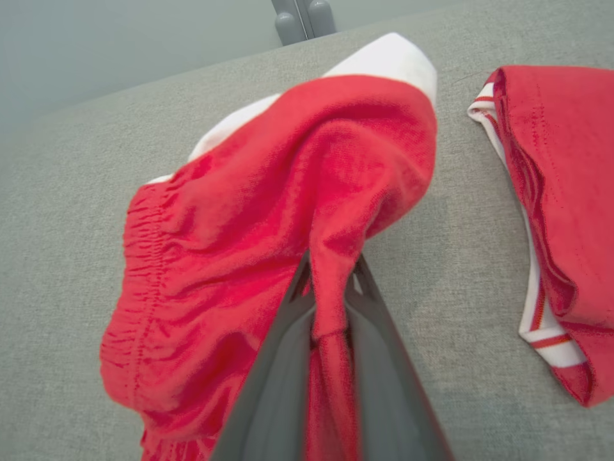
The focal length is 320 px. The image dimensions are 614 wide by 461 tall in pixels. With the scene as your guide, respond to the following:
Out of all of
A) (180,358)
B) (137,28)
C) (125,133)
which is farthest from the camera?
(137,28)

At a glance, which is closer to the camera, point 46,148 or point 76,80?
point 46,148

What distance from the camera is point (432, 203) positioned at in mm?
173

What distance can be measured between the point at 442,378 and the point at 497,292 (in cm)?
4.8

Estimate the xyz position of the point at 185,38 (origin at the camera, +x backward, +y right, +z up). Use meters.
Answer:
(-0.557, -0.215, 0.342)

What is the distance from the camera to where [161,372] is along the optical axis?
12.0 centimetres

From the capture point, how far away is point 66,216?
262 millimetres

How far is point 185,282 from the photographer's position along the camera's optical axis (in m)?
0.13

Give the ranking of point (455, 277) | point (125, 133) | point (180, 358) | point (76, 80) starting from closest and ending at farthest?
point (180, 358)
point (455, 277)
point (125, 133)
point (76, 80)

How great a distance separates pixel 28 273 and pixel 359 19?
1.859 ft

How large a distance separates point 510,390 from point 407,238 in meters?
0.08

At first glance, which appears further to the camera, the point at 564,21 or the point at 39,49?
the point at 39,49

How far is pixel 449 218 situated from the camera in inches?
6.59

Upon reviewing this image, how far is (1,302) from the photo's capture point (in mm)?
243

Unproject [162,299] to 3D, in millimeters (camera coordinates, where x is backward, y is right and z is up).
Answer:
(-130, -59, -28)

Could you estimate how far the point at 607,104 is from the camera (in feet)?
0.46

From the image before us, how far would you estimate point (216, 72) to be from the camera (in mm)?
300

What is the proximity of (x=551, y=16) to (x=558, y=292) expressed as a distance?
21.9 centimetres

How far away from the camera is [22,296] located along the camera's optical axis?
239 millimetres

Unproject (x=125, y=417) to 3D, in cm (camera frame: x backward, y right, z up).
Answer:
(-17.1, -9.9, -10.2)

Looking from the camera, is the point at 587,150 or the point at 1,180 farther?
the point at 1,180

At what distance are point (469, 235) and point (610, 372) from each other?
0.08 meters

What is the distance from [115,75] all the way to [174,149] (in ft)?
1.69
